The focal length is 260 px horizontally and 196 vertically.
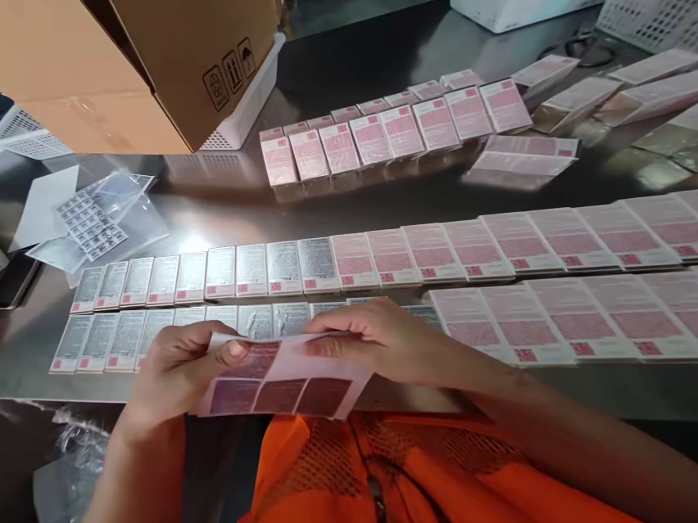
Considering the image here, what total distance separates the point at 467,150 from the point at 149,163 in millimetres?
790

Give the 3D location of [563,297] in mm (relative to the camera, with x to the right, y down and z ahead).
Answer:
(208, 45, 360)

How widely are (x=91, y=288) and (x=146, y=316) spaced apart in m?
0.14

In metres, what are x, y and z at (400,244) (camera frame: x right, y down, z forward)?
(0.061, -0.031, 0.375)

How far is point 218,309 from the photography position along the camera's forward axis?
0.32m

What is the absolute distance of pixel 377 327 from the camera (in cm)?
21.1

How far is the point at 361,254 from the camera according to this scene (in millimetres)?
364

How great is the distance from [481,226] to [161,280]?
1.477ft

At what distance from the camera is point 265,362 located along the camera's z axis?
0.21 meters

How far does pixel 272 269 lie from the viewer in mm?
350

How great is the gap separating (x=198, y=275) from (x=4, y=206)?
3.103ft

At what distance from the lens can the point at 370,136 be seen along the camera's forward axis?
1.409 ft

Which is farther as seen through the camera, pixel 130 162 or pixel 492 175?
pixel 130 162

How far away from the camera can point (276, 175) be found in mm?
417

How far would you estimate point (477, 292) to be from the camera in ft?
1.16

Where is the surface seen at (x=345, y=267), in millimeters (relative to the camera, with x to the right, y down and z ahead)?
(-8, 10, 357)

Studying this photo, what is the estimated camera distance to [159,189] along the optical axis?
555mm

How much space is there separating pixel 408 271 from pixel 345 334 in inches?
6.29

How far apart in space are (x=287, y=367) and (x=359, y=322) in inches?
3.45
